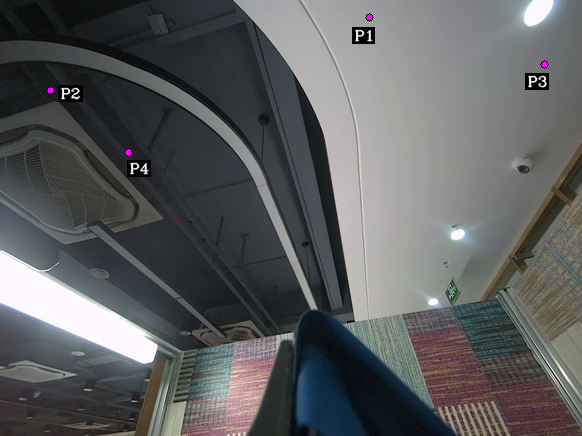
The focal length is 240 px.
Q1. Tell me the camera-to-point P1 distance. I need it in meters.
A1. The camera is 1.15 metres from point P1.

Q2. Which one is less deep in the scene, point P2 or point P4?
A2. Going with point P2.

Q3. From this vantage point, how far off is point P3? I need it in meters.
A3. About 1.31 metres from the camera.

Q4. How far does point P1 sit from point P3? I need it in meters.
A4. That's roughly 1.05 metres.

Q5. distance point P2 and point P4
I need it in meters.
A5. 0.52 metres or so.

